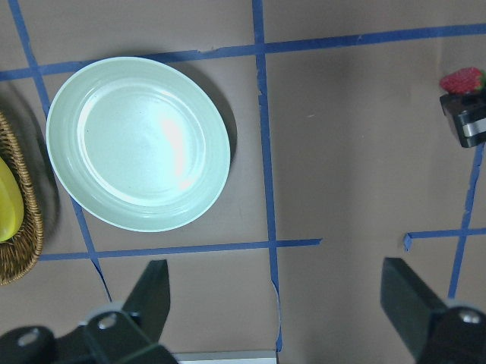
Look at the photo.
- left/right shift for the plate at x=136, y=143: left: 14 cm
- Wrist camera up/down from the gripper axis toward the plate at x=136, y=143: up
